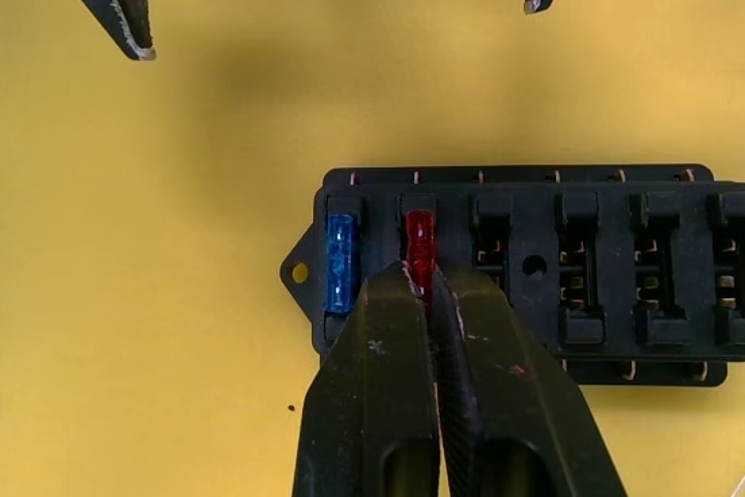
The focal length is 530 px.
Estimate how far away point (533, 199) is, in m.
0.11
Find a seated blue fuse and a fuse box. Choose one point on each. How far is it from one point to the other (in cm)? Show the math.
Seated blue fuse: at (340, 264), depth ≈ 11.1 cm
Fuse box: at (536, 264), depth ≈ 10.8 cm
Offset in the image plane ≈ 4.0 cm
Depth offset = 11.1 − 10.8 = 0.3 cm
Distance = √(offset in the image plane² + depth offset²) = √(4.0² + 0.3²) = 4.0 cm
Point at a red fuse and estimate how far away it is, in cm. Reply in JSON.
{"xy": [419, 231], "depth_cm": 10.8}
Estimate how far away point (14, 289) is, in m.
0.14
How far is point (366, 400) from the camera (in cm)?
6.0
